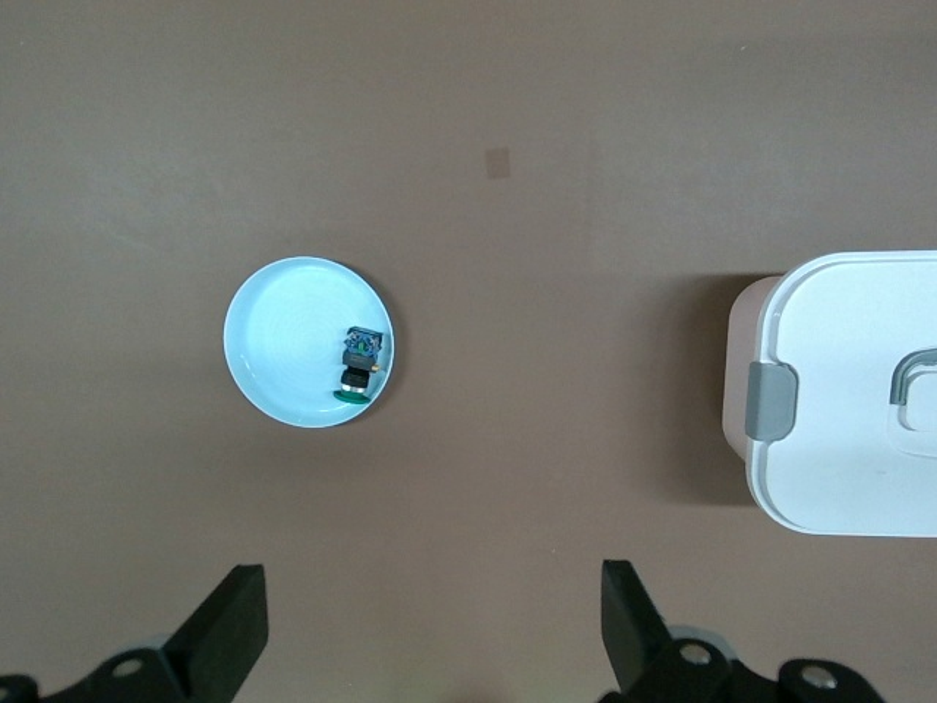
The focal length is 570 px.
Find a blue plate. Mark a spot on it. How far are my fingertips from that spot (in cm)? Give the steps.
Where the fingertips would meet: at (437, 572), depth ≈ 16.4 cm
Blue plate: at (290, 314), depth ≈ 61.4 cm
Ahead = object depth - fingertip depth = 61.4 - 16.4 = 45.0 cm
Right of the fingertips ≈ -18.7 cm
Down from the fingertips ≈ -11.0 cm
Straight-line distance = √(ahead² + right² + down²) = √(45.0² + (-18.7)² + (-11.0)²) = 50.0 cm
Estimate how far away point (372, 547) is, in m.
0.660
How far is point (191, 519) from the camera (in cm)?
66.4
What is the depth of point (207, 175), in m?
0.596
